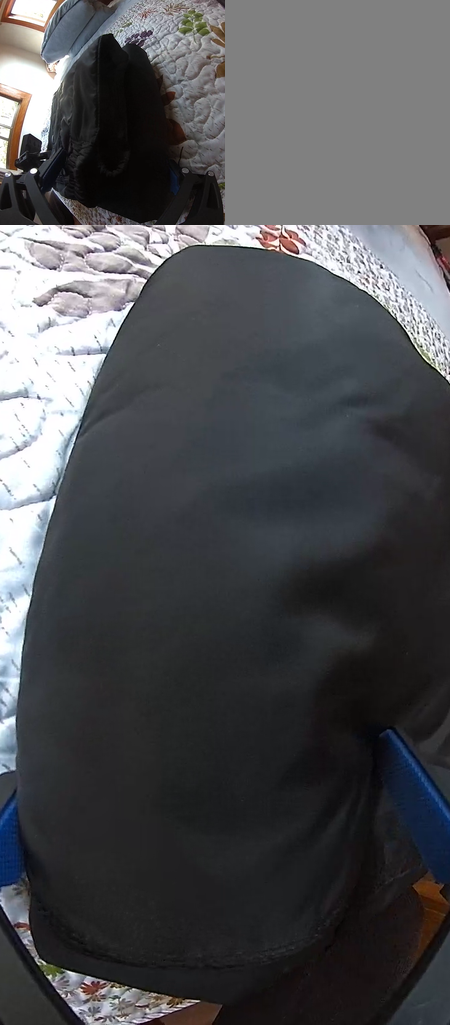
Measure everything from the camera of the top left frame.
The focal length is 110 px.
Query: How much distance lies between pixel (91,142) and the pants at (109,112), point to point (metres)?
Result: 0.022
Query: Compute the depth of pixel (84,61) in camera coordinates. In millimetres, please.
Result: 84
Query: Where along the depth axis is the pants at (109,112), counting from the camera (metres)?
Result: 0.070
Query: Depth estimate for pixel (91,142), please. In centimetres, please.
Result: 6.5
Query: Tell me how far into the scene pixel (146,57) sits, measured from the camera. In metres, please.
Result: 0.117
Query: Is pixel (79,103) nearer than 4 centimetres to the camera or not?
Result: no
